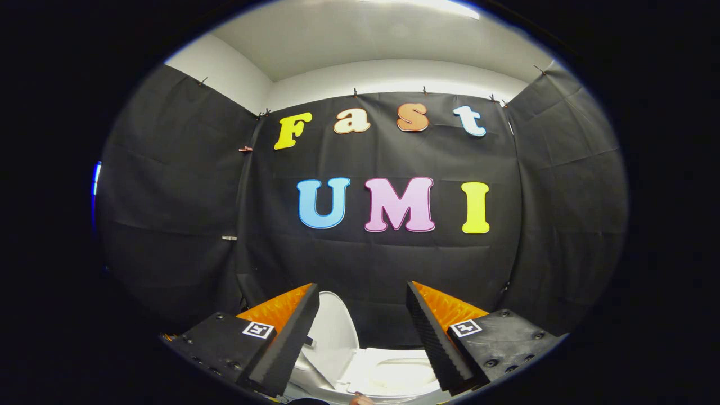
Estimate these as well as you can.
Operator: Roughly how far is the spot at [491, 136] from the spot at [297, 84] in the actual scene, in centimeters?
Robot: 199.0 cm
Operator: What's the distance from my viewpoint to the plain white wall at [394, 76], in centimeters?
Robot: 122.5 cm
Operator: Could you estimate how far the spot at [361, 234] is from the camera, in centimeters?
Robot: 91.4 cm
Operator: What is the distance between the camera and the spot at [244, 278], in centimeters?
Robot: 100.4 cm
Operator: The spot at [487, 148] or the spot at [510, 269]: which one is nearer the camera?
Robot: the spot at [510, 269]
